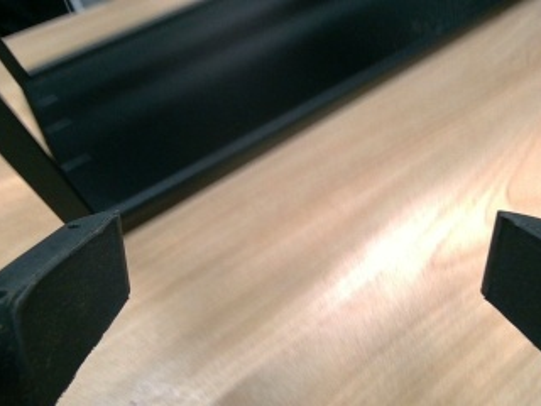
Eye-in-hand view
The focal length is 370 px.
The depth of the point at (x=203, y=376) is 4.8 in.
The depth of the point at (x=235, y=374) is 4.7 in.
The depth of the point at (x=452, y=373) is 4.4 in.
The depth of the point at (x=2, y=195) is 7.9 in.
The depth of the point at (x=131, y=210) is 6.5 in.
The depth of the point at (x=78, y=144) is 8.0 in.
